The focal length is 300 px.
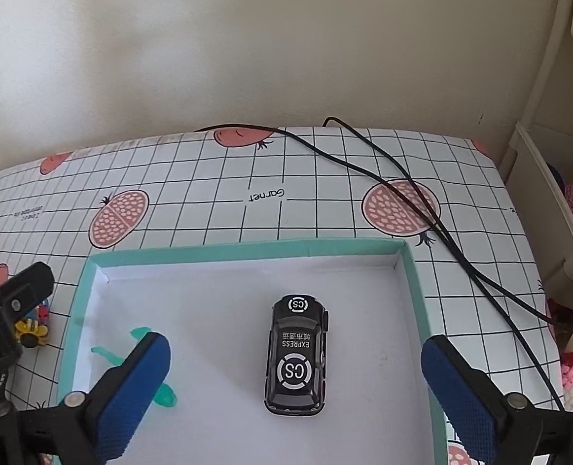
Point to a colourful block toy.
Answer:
(33, 327)

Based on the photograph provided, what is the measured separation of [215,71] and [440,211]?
0.938ft

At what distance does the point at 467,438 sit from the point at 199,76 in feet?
1.284

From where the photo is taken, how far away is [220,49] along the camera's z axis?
29.3 cm

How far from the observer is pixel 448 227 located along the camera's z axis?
216mm

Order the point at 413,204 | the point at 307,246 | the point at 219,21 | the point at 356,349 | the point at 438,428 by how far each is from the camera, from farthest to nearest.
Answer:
the point at 219,21, the point at 413,204, the point at 307,246, the point at 356,349, the point at 438,428

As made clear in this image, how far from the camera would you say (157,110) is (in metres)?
0.359

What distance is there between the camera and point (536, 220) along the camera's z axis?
0.852 ft

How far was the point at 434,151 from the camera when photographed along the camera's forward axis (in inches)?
10.62

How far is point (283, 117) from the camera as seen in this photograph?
360 millimetres

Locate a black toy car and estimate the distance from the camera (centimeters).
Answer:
(298, 354), 14.6 centimeters

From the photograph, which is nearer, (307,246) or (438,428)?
(438,428)

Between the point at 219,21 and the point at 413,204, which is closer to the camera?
the point at 413,204

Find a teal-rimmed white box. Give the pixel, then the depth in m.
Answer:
[237, 251], 0.194 m

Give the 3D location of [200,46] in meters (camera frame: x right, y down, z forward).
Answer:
(-0.098, -0.214, 0.289)

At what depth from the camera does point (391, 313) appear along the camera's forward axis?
178mm

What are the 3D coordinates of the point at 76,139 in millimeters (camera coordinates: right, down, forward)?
(-341, -156, 391)

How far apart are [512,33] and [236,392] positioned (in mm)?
435

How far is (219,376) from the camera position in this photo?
0.535 feet

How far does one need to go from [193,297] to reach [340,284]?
0.323ft
